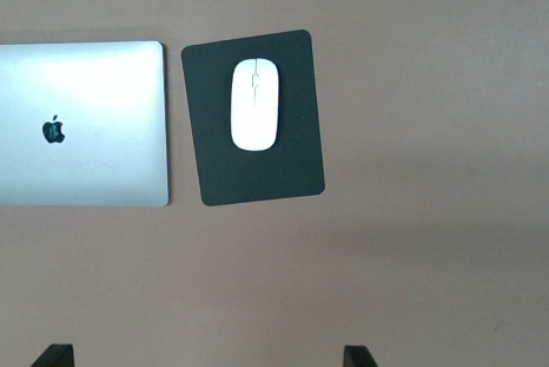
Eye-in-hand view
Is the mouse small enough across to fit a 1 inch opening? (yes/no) no
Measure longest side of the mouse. 4.5 inches
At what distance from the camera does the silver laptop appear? 23.5 inches
